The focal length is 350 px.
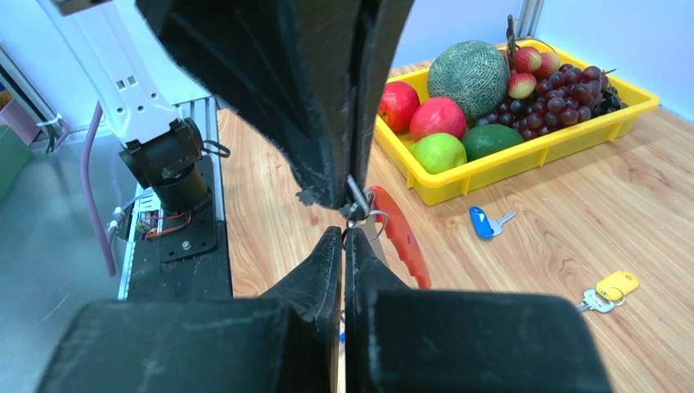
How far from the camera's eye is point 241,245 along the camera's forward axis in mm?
451

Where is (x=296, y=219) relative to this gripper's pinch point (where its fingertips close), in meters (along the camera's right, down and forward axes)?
(-0.057, 0.016, 0.325)

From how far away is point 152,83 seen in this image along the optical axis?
1.153 feet

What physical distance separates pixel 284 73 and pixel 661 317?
43.5 centimetres

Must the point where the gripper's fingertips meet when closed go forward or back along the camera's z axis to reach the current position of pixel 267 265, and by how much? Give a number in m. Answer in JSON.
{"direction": "forward", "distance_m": 0.277}

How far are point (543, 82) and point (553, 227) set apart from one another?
0.661 ft

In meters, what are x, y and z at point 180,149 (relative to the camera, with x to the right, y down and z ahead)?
(-0.189, -0.052, 0.405)

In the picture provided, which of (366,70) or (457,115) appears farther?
(457,115)

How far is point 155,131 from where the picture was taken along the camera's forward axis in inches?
14.80

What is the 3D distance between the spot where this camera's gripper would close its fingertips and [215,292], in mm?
306

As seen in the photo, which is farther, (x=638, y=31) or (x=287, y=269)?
(x=638, y=31)

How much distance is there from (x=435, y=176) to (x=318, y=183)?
1.039ft

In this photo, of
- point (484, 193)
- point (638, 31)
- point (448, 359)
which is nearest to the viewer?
point (448, 359)

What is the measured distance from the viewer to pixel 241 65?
9.4 cm

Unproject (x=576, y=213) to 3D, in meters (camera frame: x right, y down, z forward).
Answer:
(0.292, 0.023, 0.436)

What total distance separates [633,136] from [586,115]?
13.3cm

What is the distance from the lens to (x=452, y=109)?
48.6 cm

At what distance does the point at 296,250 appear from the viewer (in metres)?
0.44

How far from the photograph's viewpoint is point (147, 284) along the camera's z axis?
416 millimetres

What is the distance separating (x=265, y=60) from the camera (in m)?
0.10

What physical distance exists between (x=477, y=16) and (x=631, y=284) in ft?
2.08

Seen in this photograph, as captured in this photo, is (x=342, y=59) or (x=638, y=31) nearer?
(x=342, y=59)

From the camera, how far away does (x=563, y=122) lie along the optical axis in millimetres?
454

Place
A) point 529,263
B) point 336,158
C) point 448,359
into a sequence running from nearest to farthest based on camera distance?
point 448,359, point 336,158, point 529,263

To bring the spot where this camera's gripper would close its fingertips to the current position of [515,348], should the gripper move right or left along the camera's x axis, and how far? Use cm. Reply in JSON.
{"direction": "right", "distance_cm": 2.1}

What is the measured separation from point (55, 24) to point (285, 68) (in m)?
0.31

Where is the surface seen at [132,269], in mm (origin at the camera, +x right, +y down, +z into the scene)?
(-262, 93, 432)
